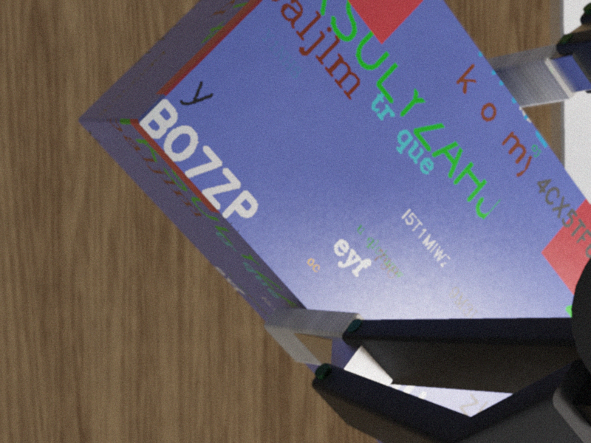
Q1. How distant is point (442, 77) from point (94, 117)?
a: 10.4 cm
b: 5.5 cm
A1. a

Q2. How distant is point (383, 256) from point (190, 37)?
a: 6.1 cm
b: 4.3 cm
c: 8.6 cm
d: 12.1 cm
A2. c

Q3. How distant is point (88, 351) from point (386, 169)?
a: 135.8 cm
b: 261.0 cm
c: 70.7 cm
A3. a

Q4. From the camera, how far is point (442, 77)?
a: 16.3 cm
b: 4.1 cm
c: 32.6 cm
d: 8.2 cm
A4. c

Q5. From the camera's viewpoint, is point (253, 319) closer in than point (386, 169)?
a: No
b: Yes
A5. a

